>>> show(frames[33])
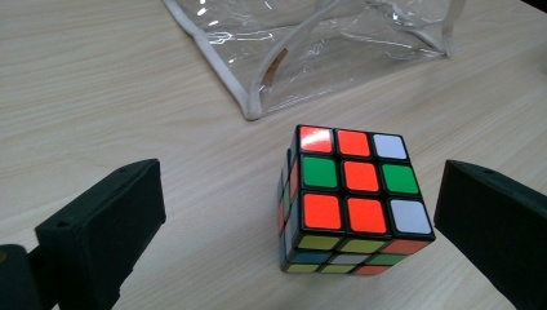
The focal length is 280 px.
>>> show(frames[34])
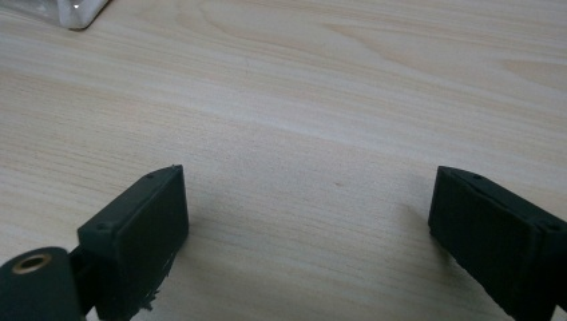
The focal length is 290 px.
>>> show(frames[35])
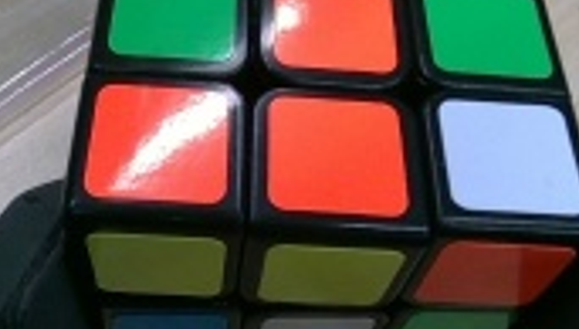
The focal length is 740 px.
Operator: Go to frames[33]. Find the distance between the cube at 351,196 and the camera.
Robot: 12.0 centimetres
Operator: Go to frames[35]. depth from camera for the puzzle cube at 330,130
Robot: 7.6 centimetres
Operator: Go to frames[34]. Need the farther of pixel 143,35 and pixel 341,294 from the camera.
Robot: pixel 143,35
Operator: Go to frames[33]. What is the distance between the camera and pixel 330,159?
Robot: 13.0 centimetres
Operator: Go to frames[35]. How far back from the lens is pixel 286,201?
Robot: 7.1 centimetres
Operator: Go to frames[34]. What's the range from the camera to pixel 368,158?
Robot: 11.4 centimetres
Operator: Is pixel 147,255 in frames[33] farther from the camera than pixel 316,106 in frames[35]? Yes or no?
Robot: yes
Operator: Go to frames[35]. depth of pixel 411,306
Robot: 8.4 centimetres
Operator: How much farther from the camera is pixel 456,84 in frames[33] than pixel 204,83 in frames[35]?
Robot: 20.3 centimetres
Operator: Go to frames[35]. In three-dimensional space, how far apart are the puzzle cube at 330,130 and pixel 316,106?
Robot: 0.3 centimetres
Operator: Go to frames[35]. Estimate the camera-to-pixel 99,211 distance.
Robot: 6.9 centimetres
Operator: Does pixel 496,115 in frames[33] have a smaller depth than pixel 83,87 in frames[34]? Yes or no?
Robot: no
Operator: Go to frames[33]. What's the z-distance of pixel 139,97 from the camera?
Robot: 21.3 centimetres
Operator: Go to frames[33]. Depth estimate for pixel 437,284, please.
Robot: 15.9 centimetres
